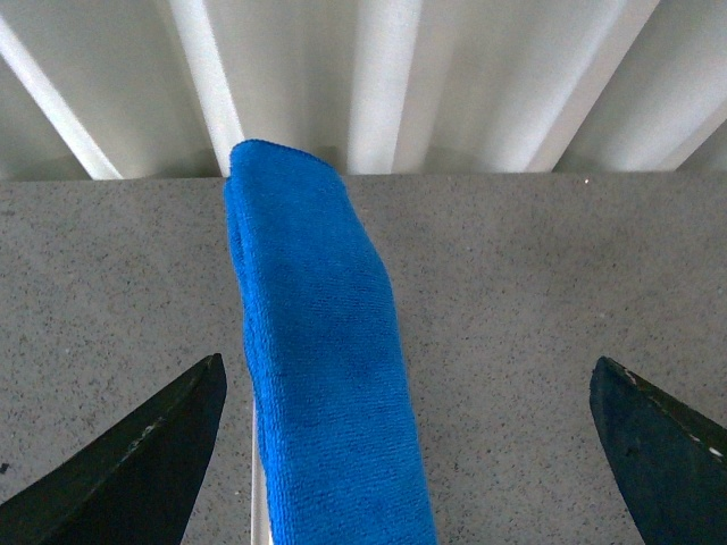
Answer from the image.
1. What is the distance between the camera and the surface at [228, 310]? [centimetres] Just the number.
41.5
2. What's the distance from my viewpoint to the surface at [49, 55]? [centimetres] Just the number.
34.7
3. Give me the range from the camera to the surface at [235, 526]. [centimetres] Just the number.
32.9
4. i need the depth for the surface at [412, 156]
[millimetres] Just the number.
493
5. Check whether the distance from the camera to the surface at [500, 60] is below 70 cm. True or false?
True.
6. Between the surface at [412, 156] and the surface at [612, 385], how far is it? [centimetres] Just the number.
43.0
